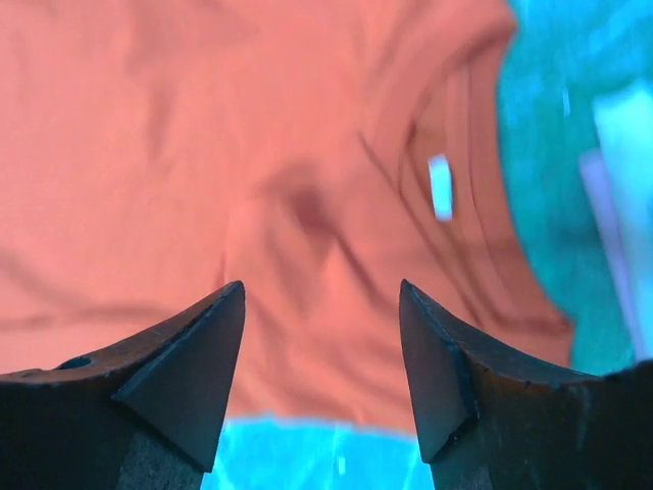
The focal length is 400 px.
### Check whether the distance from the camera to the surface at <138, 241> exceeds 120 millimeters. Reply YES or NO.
YES

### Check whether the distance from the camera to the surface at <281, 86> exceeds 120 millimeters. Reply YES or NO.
YES

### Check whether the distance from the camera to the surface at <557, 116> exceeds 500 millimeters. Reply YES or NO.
NO

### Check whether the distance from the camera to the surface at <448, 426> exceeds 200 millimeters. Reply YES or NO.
NO

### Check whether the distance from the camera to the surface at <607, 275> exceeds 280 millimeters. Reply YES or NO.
NO

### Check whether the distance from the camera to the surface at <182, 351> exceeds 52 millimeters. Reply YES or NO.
YES

